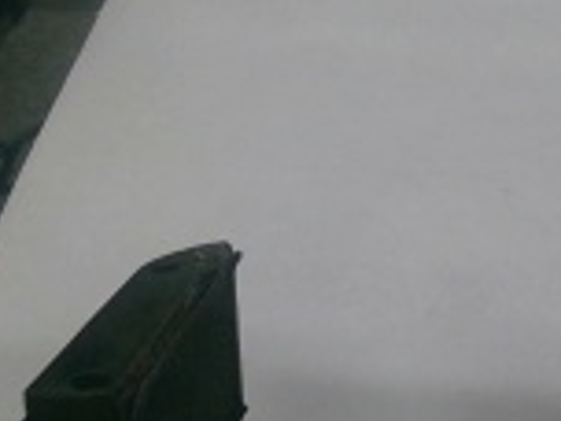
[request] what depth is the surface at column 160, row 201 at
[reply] 15.7 centimetres
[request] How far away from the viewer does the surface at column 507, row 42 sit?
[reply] 18.2 centimetres
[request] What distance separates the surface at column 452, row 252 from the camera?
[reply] 14.2 centimetres
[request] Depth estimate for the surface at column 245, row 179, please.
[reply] 15.9 centimetres
